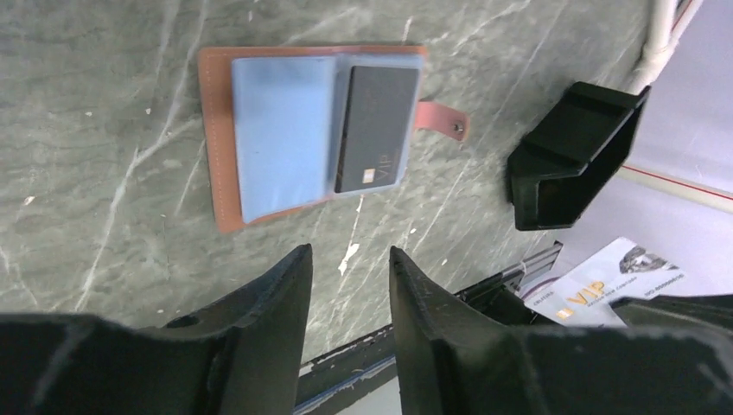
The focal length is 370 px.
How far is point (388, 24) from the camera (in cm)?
23.9
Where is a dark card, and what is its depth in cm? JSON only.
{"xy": [383, 86], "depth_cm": 23.6}
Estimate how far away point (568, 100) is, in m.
0.454
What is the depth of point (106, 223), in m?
0.185
